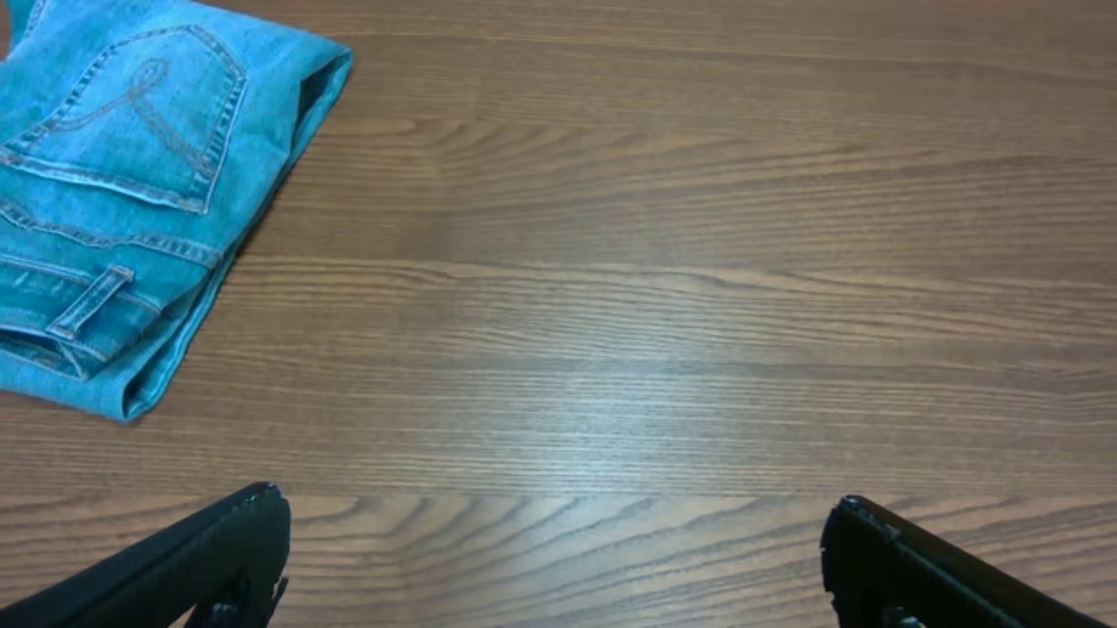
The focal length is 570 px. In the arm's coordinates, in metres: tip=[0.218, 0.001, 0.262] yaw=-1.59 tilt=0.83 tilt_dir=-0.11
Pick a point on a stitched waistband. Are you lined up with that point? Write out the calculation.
Stitched waistband: at (72, 316)
Going straight down, the gripper lands at: (514, 527)
Gap right in the image ≈ -0.244 m
Gap up in the image ≈ 0.104 m
Image right, in the arm's axes = (cos(yaw), sin(yaw)) = (cos(-1.59), sin(-1.59)) = (-0.019, -1.000)
Image up, in the arm's axes = (-sin(yaw), cos(yaw)) = (1.000, -0.019)
Move = gap right * image right + gap up * image up = -0.244 * (-0.019, -1.000) + 0.104 * (1.000, -0.019) = (0.109, 0.242) m
New position = tip + move = (0.218, 0.001) + (0.109, 0.242) = (0.327, 0.243) m
Length of the move = sqrt(0.109^2 + 0.242^2) = 0.265 m
Lined up (within 0.02 m)? 0.265 >= 0.02, so no
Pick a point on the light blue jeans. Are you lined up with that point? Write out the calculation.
Light blue jeans: at (168, 95)
Going straight down, the gripper lands at: (514, 527)
Gap right in the image ≈ -0.240 m
Gap up in the image ≈ 0.266 m
Image right, in the arm's axes = (cos(yaw), sin(yaw)) = (cos(-1.59), sin(-1.59)) = (-0.019, -1.000)
Image up, in the arm's axes = (-sin(yaw), cos(yaw)) = (1.000, -0.019)
Move = gap right * image right + gap up * image up = -0.240 * (-0.019, -1.000) + 0.266 * (1.000, -0.019) = (0.271, 0.235) m
New position = tip + move = (0.218, 0.001) + (0.271, 0.235) = (0.489, 0.236) m
Length of the move = sqrt(0.271^2 + 0.235^2) = 0.359 m
Lined up (within 0.02 m)? 0.359 >= 0.02, so no
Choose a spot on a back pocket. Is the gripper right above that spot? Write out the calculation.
Back pocket: at (133, 136)
Going straight down, the gripper lands at: (514, 527)
Gap right in the image ≈ -0.255 m
Gap up in the image ≈ 0.233 m
Image right, in the arm's axes = (cos(yaw), sin(yaw)) = (cos(-1.59), sin(-1.59)) = (-0.019, -1.000)
Image up, in the arm's axes = (-sin(yaw), cos(yaw)) = (1.000, -0.019)
Move = gap right * image right + gap up * image up = -0.255 * (-0.019, -1.000) + 0.233 * (1.000, -0.019) = (0.238, 0.251) m
New position = tip + move = (0.218, 0.001) + (0.238, 0.251) = (0.456, 0.252) m
Length of the move = sqrt(0.238^2 + 0.251^2) = 0.346 m
Lined up (within 0.02 m)? 0.346 >= 0.02, so no
